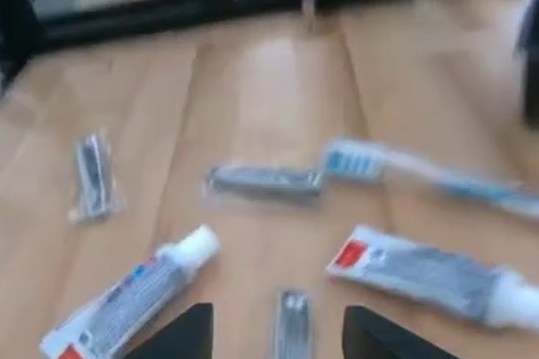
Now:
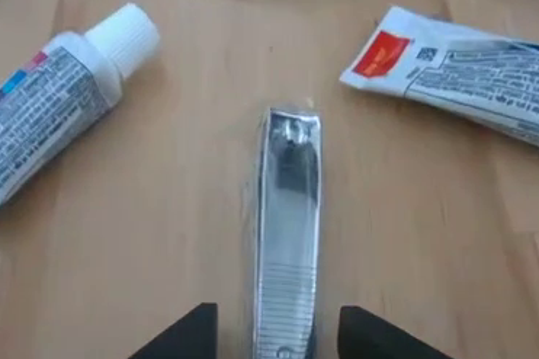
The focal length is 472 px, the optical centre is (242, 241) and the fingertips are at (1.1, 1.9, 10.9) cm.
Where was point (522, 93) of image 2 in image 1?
[426, 279]
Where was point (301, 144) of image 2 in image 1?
[299, 311]
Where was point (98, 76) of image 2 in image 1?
[183, 267]
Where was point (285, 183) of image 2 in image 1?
[291, 332]
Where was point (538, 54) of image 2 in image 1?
[436, 256]
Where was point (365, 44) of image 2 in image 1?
[341, 247]
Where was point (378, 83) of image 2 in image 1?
[348, 272]
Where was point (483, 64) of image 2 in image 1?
[406, 261]
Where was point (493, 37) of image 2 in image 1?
[415, 244]
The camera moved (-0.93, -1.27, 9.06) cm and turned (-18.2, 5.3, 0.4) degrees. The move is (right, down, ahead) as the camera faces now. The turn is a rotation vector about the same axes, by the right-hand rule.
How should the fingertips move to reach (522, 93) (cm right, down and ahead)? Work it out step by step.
Same point in image 1: (426, 279)
Lens distortion: small
Corrected for the turn = (426, 279) rotated by (18.2, -5.3, -0.4) degrees = (381, 127)
Disparity in x = 381 − 522 = -141 px
Pixels from centre = 381 − 242 = 139 px
Depth = (focal length × move right − pixels from centre × move ahead) / disparity = (472 × (-0.93) − 139 × 9.06) / (-141) = (-438.96 − 1259.34) / (-141) = -1698.3 / (-141) = 12.0 cm
Right of the camera = (x − centre x) × depth / focal length = (522 − 242) × 12.0 / 472 = 7.1 cm
Down from the camera = (y − centre y) × depth / focal length = (93 − 241) × 12.0 / 472 = -3.8 cm
Offset = (right, down, depth) − fingertips = (7.1, -3.8, 12.0) − (1.1, 1.9, 10.9) = (6.0, -5.7, 1.1) cm
Would closing now pinch that exact spot? no
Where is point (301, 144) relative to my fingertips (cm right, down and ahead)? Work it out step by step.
Same point in image 1: (299, 311)
Lens distortion: small
Corrected for the turn = (299, 311) rotated by (18.2, -5.3, -0.4) degrees = (255, 159)
Disparity in x = 255 − 301 = -46 px
Pixels from centre = 255 − 242 = 13 px
Depth = (focal length × move right − pixels from centre × move ahead) / disparity = (472 × (-0.93) − 13 × 9.06) / (-46) = (-438.96 − 117.78) / (-46) = -556.74 / (-46) = 12.1 cm
Right of the camera = (x − centre x) × depth / focal length = (301 − 242) × 12.1 / 472 = 1.5 cm
Down from the camera = (y − centre y) × depth / focal length = (144 − 241) × 12.1 / 472 = -2.5 cm
Offset = (right, down, depth) − fingertips = (1.5, -2.5, 12.1) − (1.1, 1.9, 10.9) = (0.4, -4.4, 1.2) cm
Would closing now pinch that exact spot? no
